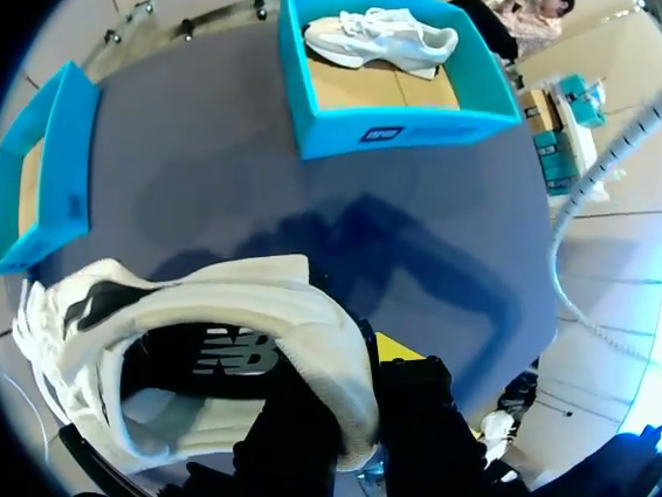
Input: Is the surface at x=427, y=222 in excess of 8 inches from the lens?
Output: yep
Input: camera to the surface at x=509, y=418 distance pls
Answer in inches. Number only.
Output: 51.7
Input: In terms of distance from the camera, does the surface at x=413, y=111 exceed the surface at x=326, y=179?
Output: nope
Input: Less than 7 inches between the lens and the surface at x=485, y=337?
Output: nope
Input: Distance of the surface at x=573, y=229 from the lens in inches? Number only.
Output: 46.1
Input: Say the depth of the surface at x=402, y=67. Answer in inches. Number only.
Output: 14.7
